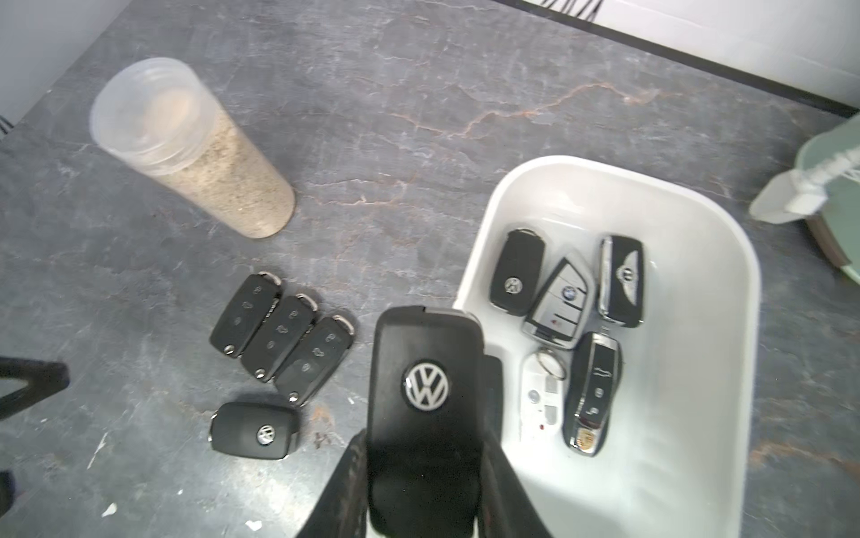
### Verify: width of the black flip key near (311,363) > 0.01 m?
yes

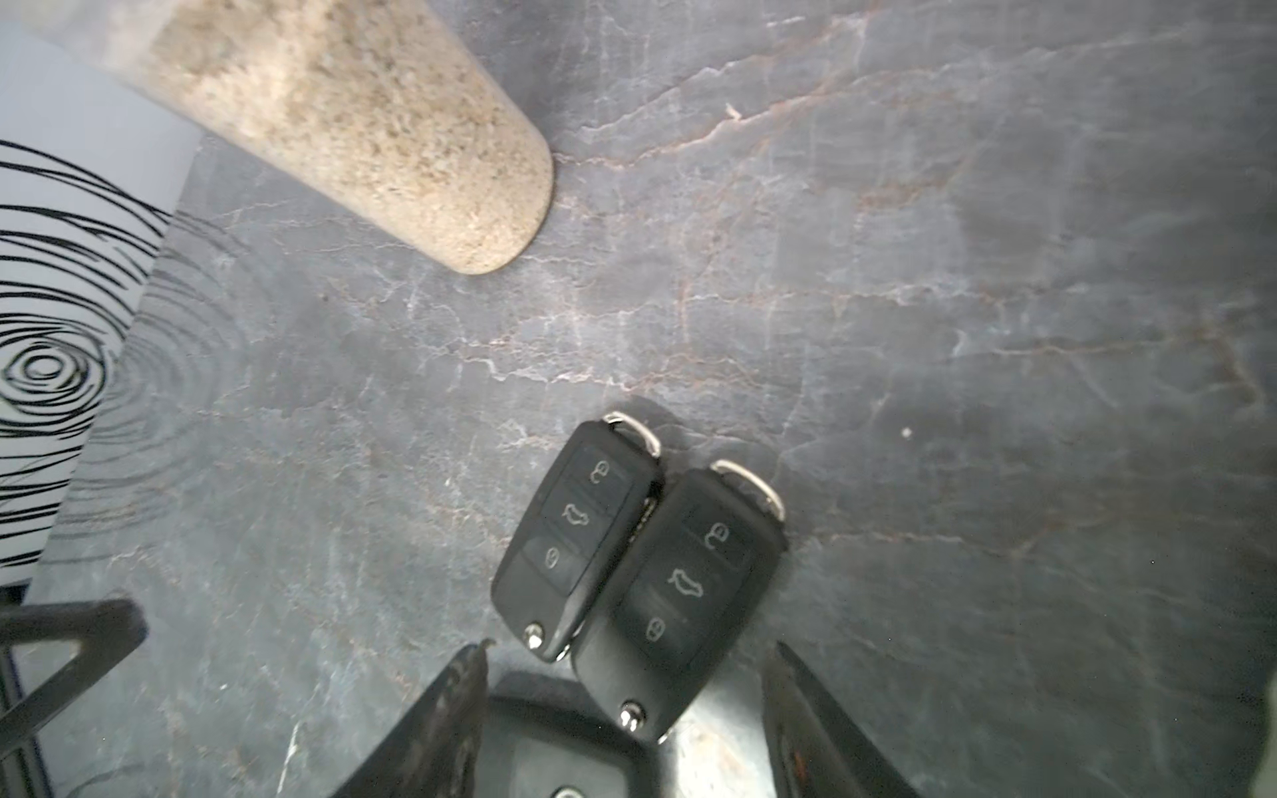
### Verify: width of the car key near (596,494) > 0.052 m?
no

